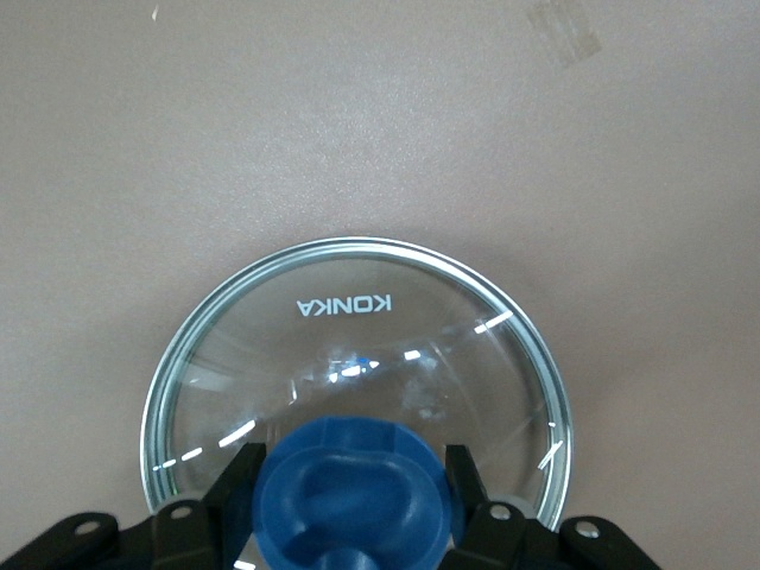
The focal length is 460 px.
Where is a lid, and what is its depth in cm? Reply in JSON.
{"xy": [371, 327], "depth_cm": 18.6}
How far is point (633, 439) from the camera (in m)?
0.210
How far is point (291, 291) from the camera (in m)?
0.183
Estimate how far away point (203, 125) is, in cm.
17.9
